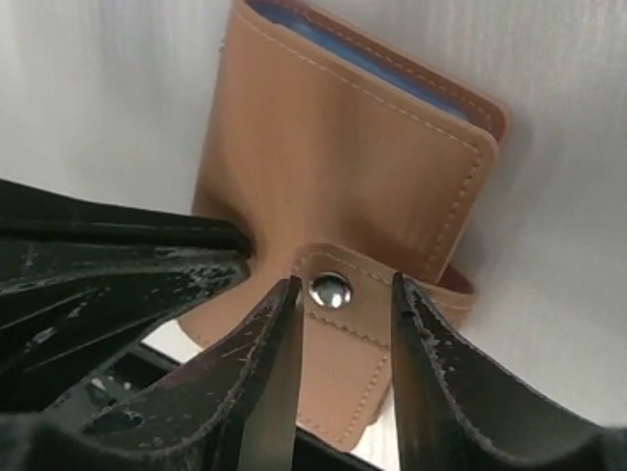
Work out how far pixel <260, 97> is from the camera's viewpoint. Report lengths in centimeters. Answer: Around 15.9 cm.
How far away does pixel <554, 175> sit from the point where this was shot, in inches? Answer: Looks like 5.5 in.
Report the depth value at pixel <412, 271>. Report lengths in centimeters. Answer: It's 15.0 cm away.
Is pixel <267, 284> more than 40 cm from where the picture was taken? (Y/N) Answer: N
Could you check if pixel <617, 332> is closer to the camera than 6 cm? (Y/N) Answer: N
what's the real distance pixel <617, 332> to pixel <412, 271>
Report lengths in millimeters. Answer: roughly 47 mm
